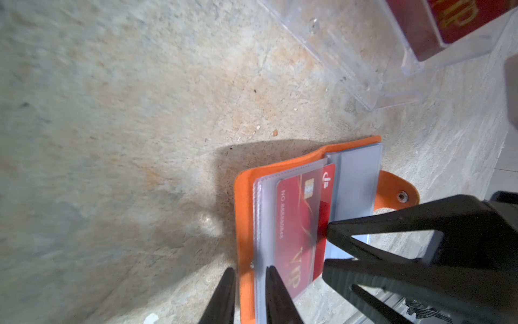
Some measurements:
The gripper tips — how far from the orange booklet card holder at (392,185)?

14.6 cm

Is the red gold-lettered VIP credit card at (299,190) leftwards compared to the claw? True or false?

False

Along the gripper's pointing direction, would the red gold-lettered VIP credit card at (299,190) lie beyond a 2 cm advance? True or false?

True

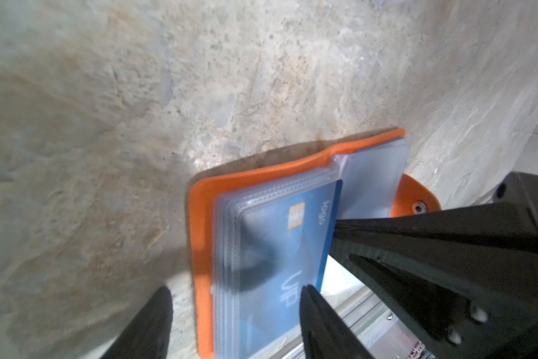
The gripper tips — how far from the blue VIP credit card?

3.5 cm

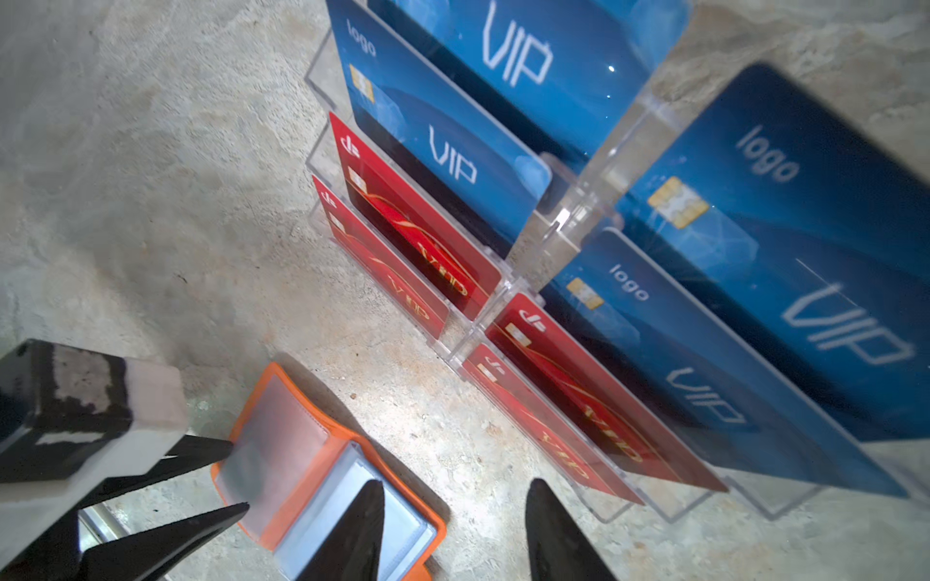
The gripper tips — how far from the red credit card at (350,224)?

12.1 cm

